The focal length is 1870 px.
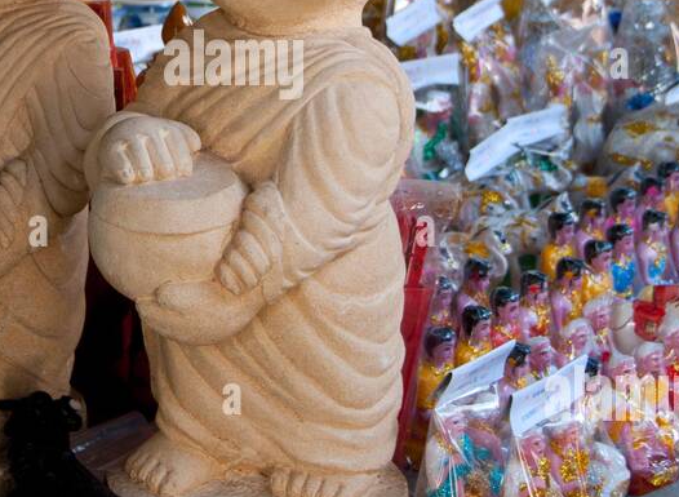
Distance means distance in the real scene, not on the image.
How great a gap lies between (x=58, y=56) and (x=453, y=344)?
0.49 meters

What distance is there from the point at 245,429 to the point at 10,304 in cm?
27

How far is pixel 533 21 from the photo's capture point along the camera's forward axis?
2747 millimetres

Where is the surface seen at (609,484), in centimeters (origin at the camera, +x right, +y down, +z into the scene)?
(24, 21, 173)

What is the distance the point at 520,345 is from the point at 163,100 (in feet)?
1.47

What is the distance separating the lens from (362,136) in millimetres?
1563

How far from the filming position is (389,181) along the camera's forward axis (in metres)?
1.60

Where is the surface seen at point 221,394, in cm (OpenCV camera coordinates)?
(-10, 13, 163)

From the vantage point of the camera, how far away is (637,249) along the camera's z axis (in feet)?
7.16

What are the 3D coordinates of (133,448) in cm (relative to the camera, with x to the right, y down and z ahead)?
(-20, 19, 181)

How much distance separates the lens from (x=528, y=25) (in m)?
2.75

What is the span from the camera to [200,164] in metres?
1.57

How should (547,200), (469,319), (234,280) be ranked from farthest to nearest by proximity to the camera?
1. (547,200)
2. (469,319)
3. (234,280)

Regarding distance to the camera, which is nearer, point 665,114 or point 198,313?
point 198,313

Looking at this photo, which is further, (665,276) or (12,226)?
(665,276)

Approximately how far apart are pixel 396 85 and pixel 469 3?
4.38ft

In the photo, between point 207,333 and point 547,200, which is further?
point 547,200

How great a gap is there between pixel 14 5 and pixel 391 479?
0.56m

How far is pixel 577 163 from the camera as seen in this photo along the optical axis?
260cm

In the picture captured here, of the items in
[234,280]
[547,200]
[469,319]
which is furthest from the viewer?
[547,200]

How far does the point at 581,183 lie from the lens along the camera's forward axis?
96.3 inches

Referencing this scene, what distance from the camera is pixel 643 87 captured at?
8.98 feet

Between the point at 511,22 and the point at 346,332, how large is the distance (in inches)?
53.0
